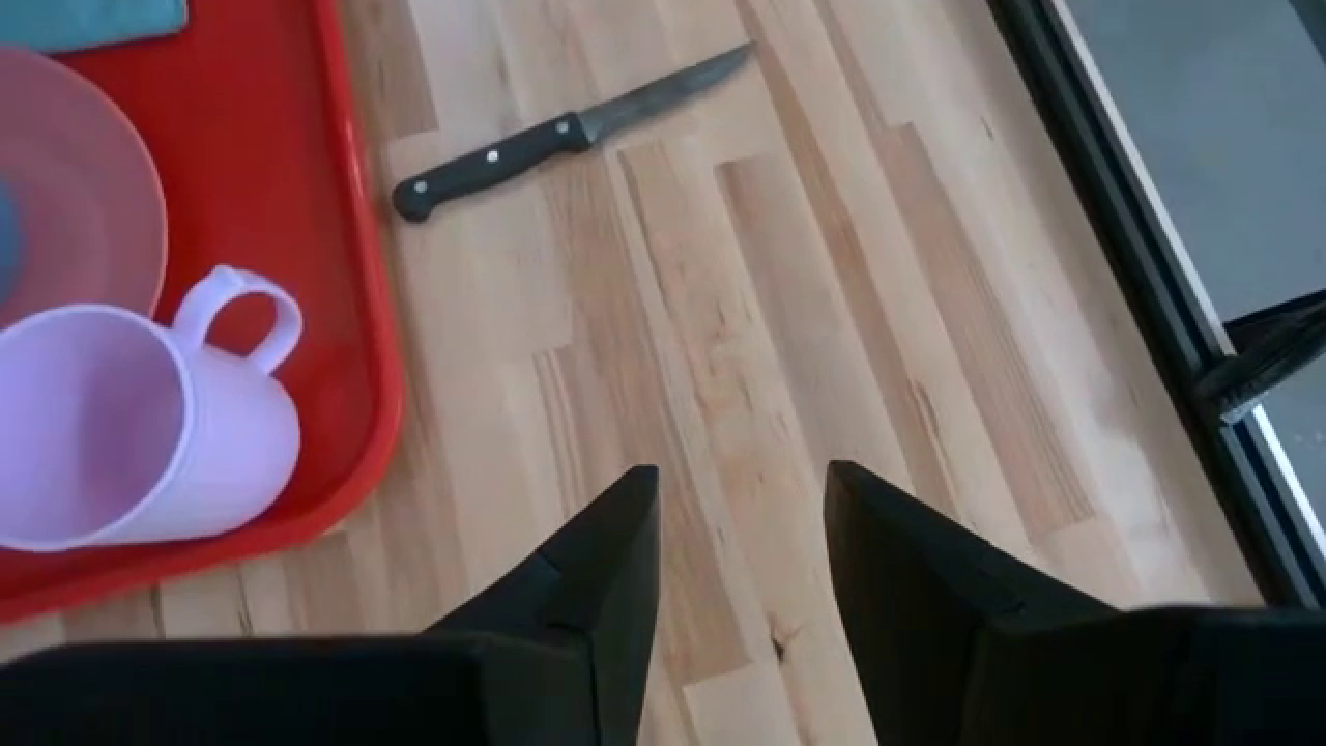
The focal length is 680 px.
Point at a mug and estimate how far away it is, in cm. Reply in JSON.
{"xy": [150, 421], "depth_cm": 29.5}
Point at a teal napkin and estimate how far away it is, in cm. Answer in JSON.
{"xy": [56, 34], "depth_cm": 35.9}
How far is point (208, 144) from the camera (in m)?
0.354
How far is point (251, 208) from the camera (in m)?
0.346
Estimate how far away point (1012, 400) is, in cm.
33.5
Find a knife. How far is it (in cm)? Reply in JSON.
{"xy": [572, 131], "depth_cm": 35.1}
